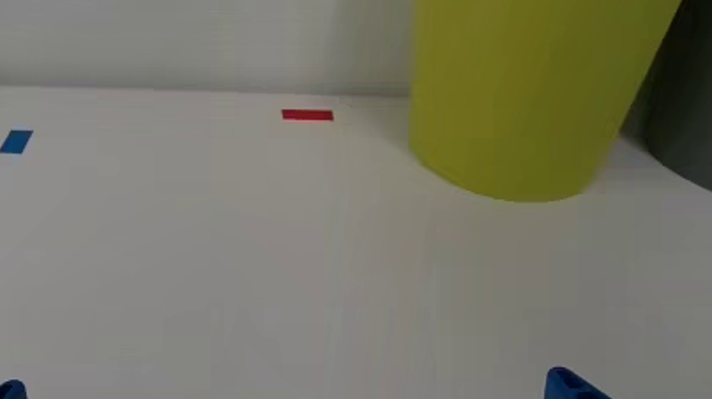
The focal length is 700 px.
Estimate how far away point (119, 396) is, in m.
0.344
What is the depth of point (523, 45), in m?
0.437
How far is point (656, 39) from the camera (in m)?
0.447
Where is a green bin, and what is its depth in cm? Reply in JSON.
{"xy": [552, 36], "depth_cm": 42.8}
